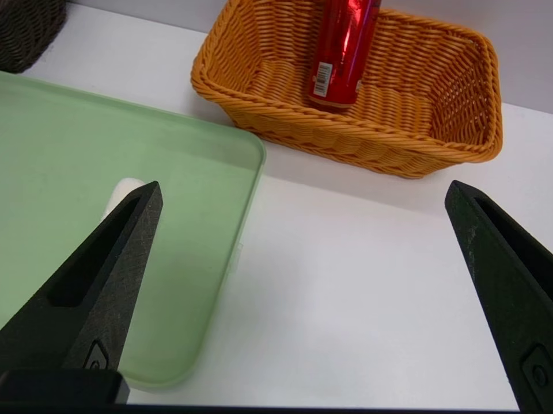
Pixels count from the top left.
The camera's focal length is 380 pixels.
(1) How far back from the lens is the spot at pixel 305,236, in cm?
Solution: It's about 37.1 centimetres away.
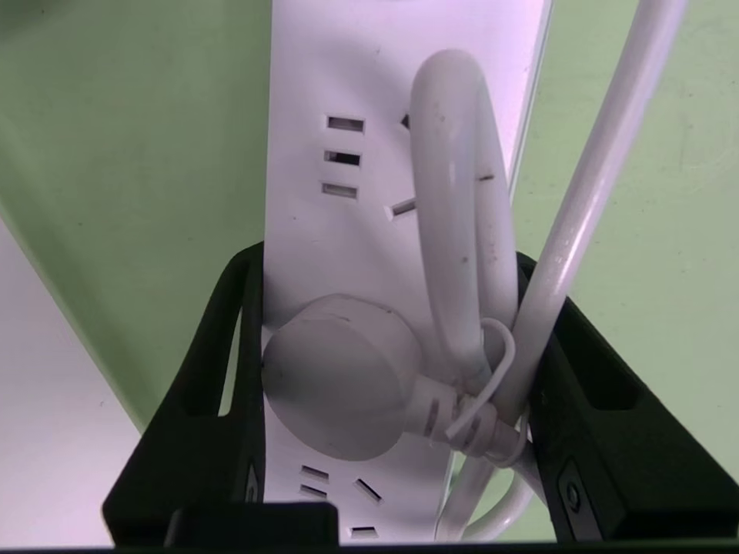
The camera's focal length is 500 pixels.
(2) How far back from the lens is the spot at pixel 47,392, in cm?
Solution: It's about 16.7 centimetres away.
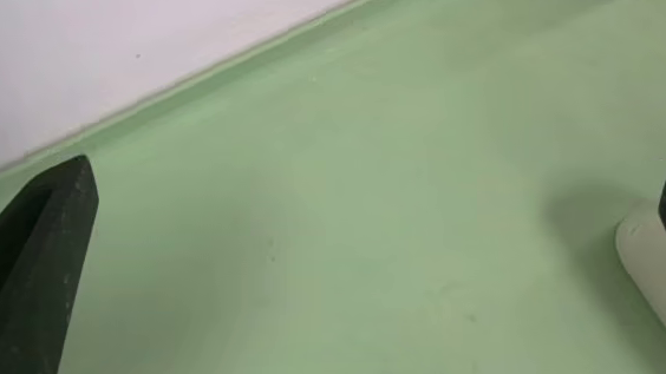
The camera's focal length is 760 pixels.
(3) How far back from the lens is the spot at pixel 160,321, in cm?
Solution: It's about 27.9 centimetres away.
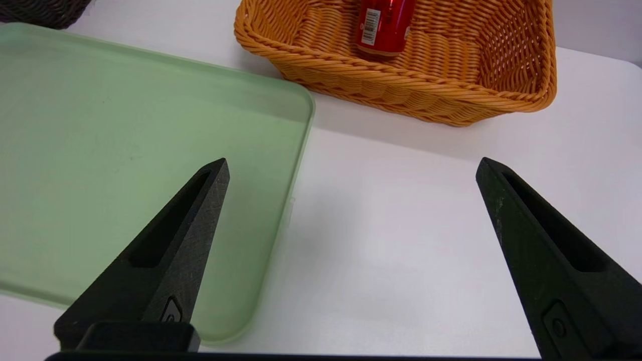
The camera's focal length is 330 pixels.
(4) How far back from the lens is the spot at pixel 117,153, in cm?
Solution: It's about 32.7 centimetres away.
